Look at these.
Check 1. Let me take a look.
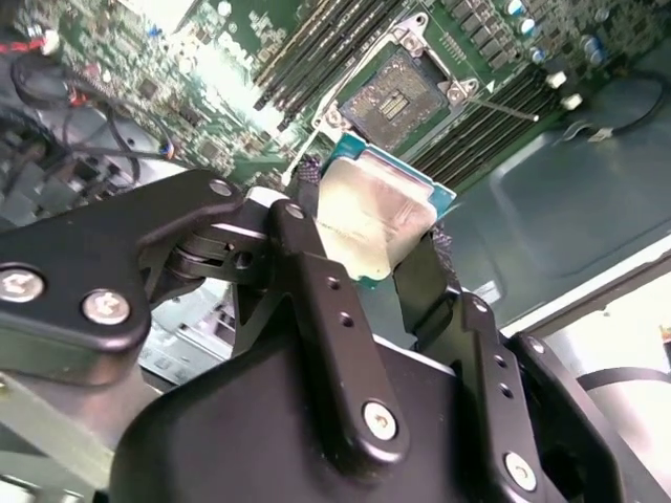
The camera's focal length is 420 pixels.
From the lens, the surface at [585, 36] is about 26.3 cm away.
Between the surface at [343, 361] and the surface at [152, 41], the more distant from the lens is the surface at [152, 41].
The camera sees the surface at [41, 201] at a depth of 25.9 cm.
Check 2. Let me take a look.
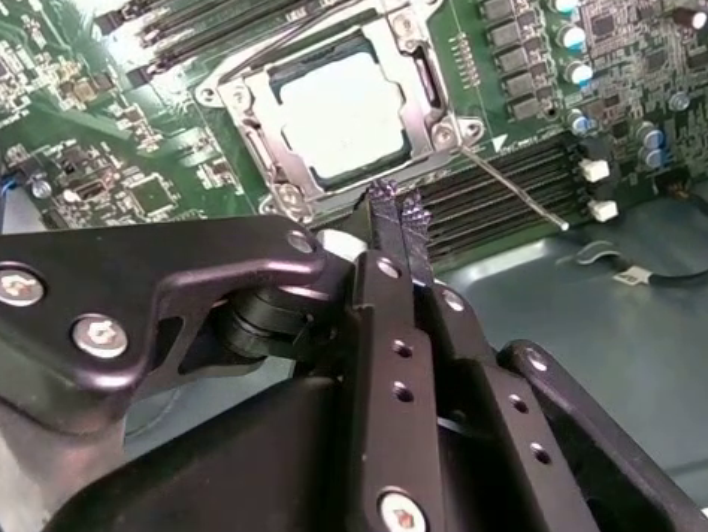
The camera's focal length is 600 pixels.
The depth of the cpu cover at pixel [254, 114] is 23.6 cm.
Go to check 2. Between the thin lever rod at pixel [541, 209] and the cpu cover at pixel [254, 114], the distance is 13.1 cm.
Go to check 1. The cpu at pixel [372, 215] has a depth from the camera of 14.4 cm.
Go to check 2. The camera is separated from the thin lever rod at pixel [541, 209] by 26.4 cm.
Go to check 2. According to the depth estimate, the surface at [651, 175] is 26.2 cm from the camera.
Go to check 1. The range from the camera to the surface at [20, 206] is 26.0 cm.
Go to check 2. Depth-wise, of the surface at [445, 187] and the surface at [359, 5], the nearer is the surface at [359, 5].
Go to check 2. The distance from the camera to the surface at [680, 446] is 17.8 cm.
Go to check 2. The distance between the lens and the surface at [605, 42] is 23.1 cm.
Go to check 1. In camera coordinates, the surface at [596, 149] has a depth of 25.6 cm.
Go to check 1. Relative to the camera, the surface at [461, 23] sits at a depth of 25.8 cm.
